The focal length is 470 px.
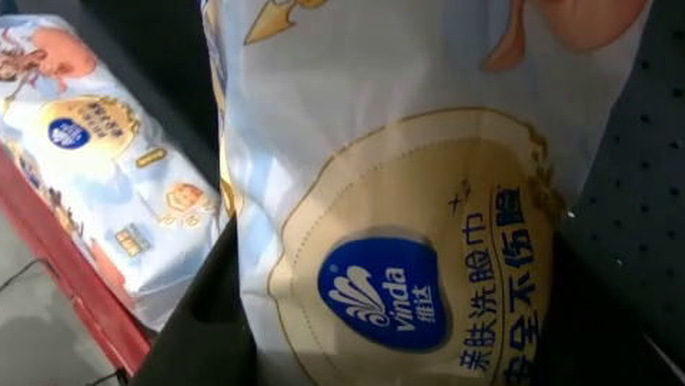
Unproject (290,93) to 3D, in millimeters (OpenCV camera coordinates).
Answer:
(-7, -14, 67)

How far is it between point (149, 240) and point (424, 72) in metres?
0.238

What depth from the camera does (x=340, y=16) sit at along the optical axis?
0.062m

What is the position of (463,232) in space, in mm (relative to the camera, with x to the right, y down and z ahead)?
(18, 6, 69)

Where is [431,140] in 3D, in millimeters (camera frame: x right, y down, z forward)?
(12, -7, 65)

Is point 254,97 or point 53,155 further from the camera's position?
point 53,155

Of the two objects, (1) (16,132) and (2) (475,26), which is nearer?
(2) (475,26)

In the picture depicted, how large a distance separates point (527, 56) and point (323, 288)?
0.046m

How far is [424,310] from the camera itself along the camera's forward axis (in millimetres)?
70

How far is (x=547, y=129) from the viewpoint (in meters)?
0.074

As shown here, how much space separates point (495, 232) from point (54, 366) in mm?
1303

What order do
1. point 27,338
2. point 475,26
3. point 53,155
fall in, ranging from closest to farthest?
1. point 475,26
2. point 53,155
3. point 27,338

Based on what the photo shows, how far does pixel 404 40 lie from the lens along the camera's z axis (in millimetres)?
62

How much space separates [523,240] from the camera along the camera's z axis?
74 millimetres

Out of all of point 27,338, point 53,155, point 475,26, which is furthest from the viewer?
point 27,338

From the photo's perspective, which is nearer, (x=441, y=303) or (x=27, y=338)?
(x=441, y=303)

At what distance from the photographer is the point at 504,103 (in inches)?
2.68

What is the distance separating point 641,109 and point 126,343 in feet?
1.330

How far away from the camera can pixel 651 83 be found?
31.2 centimetres

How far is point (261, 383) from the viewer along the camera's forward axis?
0.253 ft

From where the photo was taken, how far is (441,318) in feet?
0.231

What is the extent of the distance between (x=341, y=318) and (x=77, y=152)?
26.3 cm
